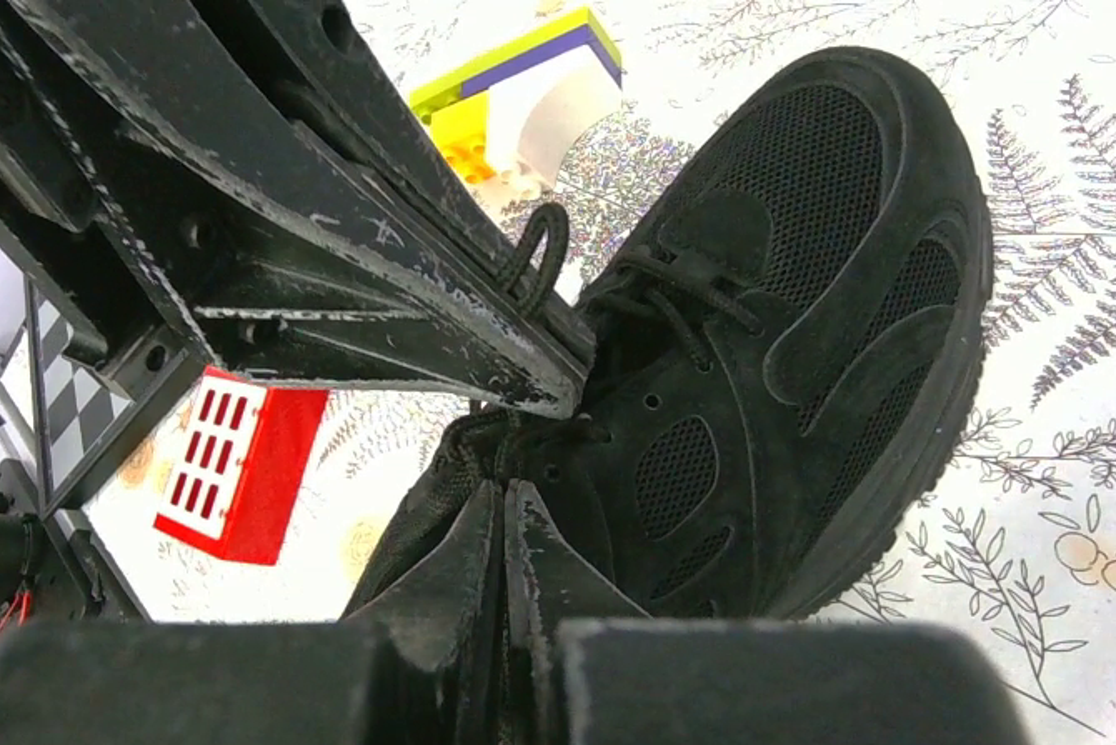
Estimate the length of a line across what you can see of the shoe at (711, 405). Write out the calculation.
True size ~ 11.0 cm
Edges: (584, 292), (881, 555)
Size in pixels = sqrt((881 - 584)**2 + (555 - 292)**2) = 397 px
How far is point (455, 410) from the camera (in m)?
0.314
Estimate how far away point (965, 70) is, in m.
0.231
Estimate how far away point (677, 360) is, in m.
0.176
